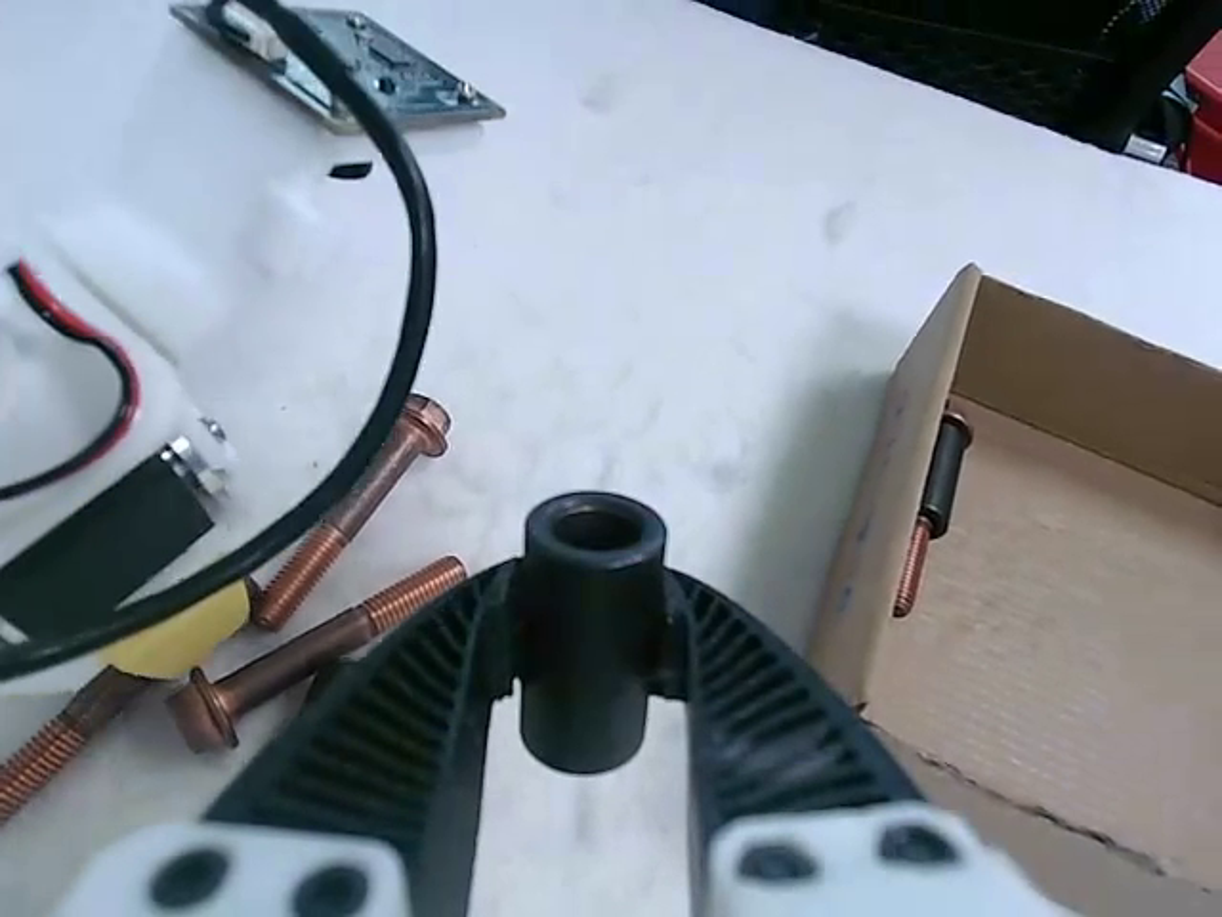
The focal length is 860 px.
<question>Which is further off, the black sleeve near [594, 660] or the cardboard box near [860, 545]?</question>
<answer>cardboard box</answer>
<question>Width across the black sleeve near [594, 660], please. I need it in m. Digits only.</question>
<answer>0.023</answer>
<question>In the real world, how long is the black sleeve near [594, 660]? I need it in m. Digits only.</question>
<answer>0.043</answer>
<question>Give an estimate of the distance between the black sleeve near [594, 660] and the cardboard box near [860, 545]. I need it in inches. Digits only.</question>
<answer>5.4</answer>
